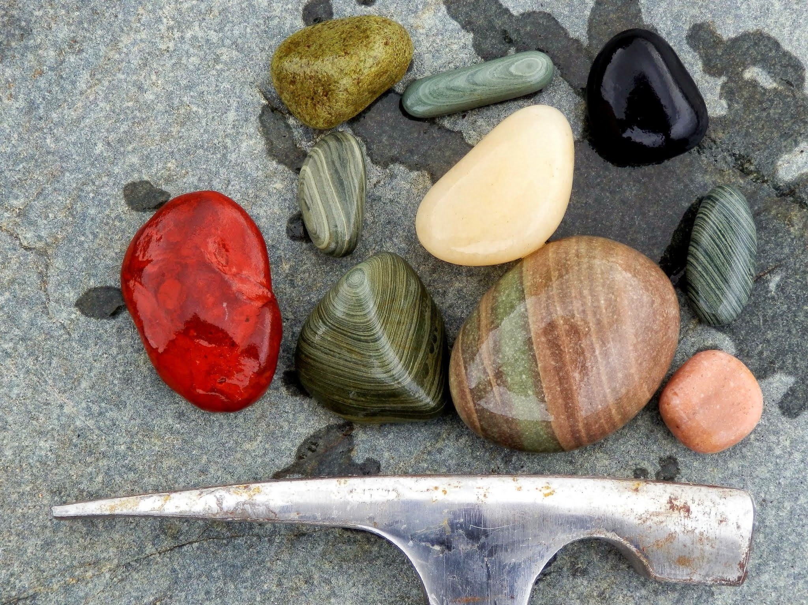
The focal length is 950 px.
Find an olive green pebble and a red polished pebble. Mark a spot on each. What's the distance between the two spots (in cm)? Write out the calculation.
Olive green pebble: at (376, 346), depth ≈ 23.9 cm
Red polished pebble: at (204, 301), depth ≈ 23.8 cm
Difference in the image plane ≈ 4.4 cm
Depth difference = 23.9 − 23.8 = 0.1 cm
Total distance = √(difference in the image plane² + depth difference²) = √(4.4² + 0.1²) = 4.4 cm
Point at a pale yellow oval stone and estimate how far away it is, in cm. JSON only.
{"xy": [502, 192], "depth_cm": 23.7}
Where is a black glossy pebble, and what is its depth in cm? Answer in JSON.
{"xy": [643, 102], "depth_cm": 24.6}
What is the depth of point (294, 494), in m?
0.234
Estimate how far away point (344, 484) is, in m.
0.235
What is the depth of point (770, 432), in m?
0.258
